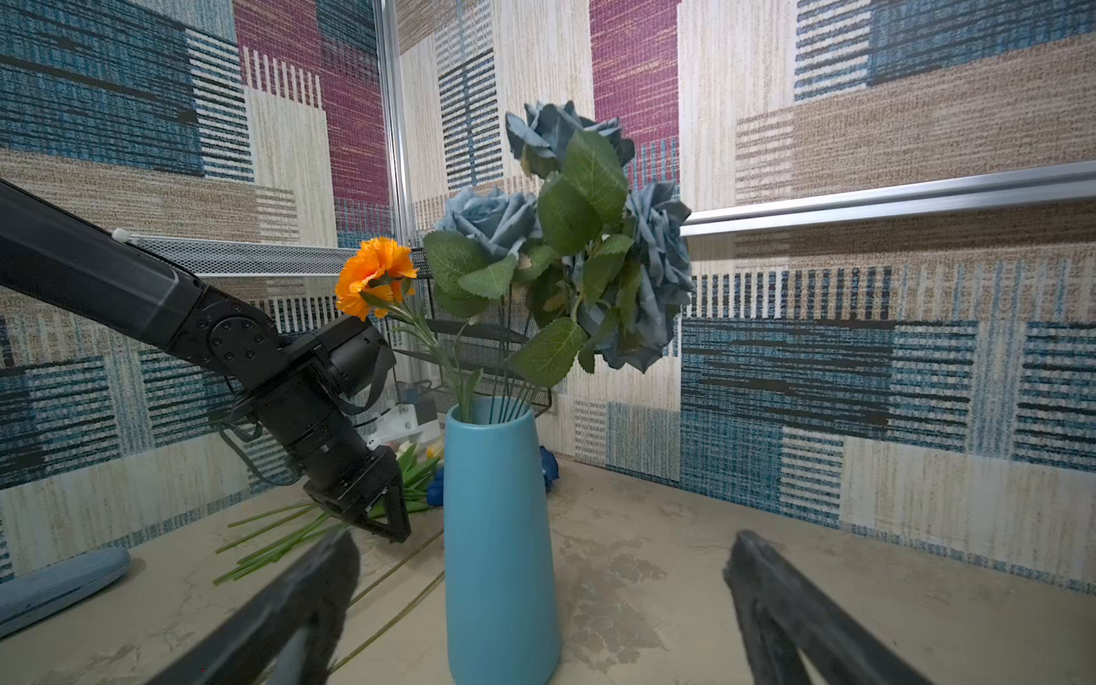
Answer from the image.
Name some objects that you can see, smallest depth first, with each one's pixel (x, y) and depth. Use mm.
- blue artificial rose: [666, 286], 241 mm
- blue artificial rose: [541, 141], 242 mm
- blue artificial rose: [501, 222], 245 mm
- light blue vase: [503, 628], 293 mm
- orange artificial flower: [378, 269], 336 mm
- blue flower: [434, 495], 584 mm

